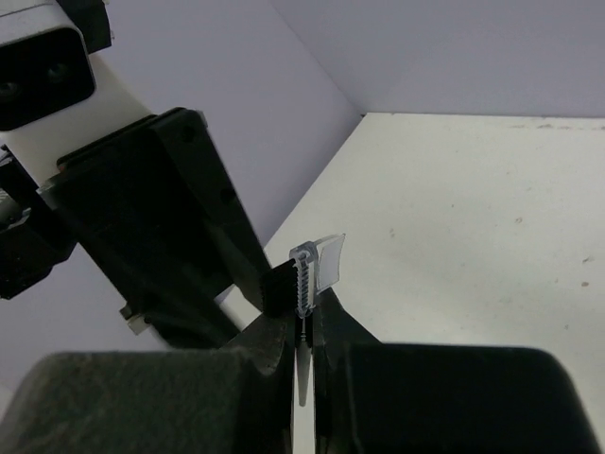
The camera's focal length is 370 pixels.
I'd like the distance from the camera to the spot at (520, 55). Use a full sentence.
Measured from the camera, the spot at (520, 55) is 44.8 cm away.
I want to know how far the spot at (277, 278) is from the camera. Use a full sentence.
The spot at (277, 278) has a depth from the camera of 10.7 cm.
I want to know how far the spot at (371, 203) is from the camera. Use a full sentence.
The spot at (371, 203) sits 65.0 cm from the camera.
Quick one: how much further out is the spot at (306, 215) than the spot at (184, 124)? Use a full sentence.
The spot at (306, 215) is more remote from the camera than the spot at (184, 124) by 61.0 cm.
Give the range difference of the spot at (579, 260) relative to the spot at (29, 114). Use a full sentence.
From the viewpoint, the spot at (579, 260) is farther than the spot at (29, 114) by approximately 22.9 cm.
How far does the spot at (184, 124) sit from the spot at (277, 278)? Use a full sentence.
The real-world distance between the spot at (277, 278) and the spot at (184, 124) is approximately 9.5 cm.
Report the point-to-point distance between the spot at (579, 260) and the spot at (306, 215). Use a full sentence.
Going straight from the spot at (579, 260) to the spot at (306, 215) covers 49.2 cm.
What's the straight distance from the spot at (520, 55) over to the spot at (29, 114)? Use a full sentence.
Measured in 3D, the distance from the spot at (520, 55) to the spot at (29, 114) is 50.7 cm.
